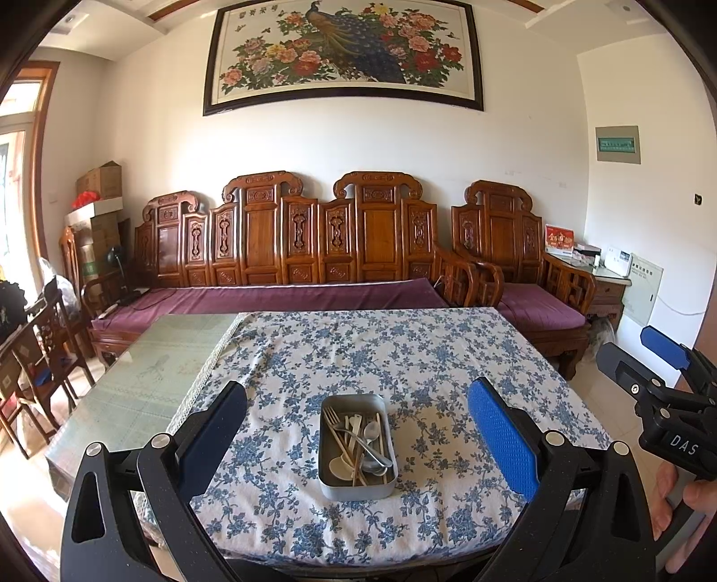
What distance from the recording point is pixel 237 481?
372 millimetres

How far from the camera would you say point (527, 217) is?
154.3 cm

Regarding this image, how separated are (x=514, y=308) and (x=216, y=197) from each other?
1850 millimetres

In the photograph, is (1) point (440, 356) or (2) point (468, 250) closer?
(1) point (440, 356)

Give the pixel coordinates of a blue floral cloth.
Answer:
[381,358]

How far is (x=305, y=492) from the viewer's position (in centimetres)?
36.7

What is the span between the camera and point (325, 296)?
55.17 inches

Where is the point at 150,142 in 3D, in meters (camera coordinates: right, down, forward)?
(-1.495, -1.173, 1.296)

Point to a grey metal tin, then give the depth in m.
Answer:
(357,481), 0.372 m

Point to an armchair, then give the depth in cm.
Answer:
[533,309], 119.1 cm

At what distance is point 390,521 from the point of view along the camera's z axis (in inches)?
12.63

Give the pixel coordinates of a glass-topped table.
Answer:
(130,381)

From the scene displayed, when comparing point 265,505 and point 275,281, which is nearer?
point 265,505

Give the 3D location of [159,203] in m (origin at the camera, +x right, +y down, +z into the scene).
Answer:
(-1.380, -0.707, 1.455)

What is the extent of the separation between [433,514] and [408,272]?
4.585ft

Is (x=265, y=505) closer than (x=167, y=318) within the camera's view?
Yes

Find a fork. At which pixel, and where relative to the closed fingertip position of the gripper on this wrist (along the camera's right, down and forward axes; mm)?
(336, 422), offset (-42, 193, 368)

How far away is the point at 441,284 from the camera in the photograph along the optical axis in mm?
1462

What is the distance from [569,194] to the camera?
4.968 ft

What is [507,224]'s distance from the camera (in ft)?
5.107

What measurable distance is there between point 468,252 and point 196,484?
1.724 meters

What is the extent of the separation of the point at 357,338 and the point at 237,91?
1.690m
